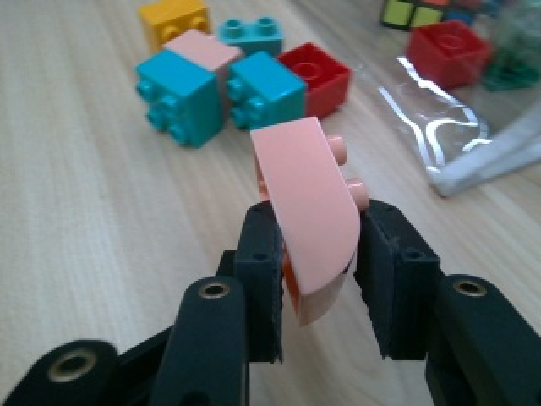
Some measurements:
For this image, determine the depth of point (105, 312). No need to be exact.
13 cm
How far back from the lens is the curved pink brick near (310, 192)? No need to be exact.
9 cm
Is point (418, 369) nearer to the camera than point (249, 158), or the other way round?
point (418, 369)
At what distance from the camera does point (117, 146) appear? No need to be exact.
18 cm
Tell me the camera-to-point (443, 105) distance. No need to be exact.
19 cm
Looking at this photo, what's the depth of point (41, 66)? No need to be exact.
21 cm
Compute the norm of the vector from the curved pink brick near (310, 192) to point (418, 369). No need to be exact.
8 cm
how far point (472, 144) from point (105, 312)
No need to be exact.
18 cm
